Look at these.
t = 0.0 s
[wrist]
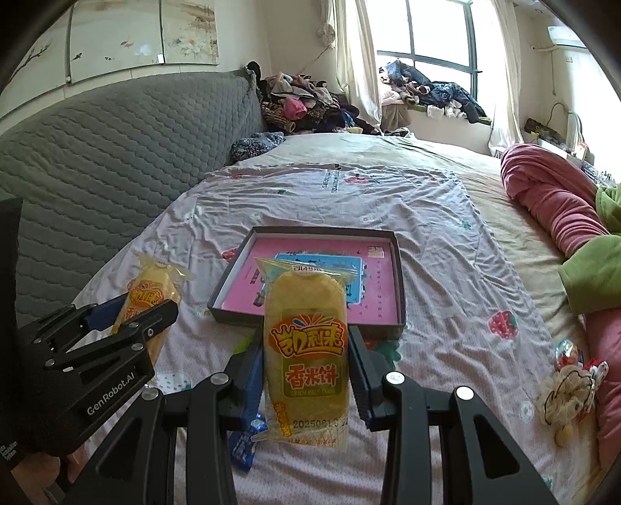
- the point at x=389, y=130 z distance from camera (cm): 203.0
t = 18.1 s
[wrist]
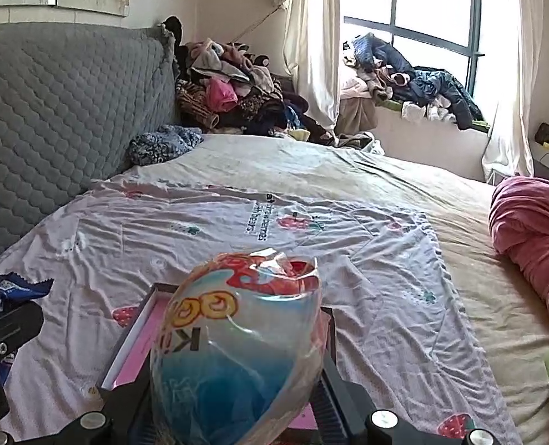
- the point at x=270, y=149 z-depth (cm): 148.7
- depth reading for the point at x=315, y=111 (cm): 232.1
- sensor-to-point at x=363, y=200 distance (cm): 104.6
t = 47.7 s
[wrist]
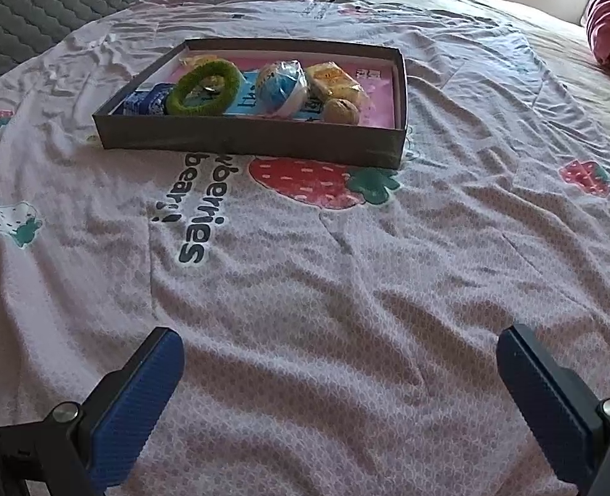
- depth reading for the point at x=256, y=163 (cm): 30.6
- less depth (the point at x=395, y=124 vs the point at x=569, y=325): point at x=569, y=325
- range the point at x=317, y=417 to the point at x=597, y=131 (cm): 46.9
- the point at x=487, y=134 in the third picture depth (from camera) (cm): 32.6
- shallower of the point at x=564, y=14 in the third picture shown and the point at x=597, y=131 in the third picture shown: point at x=597, y=131 in the third picture shown
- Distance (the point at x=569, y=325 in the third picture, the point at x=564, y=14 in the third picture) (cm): 301.6
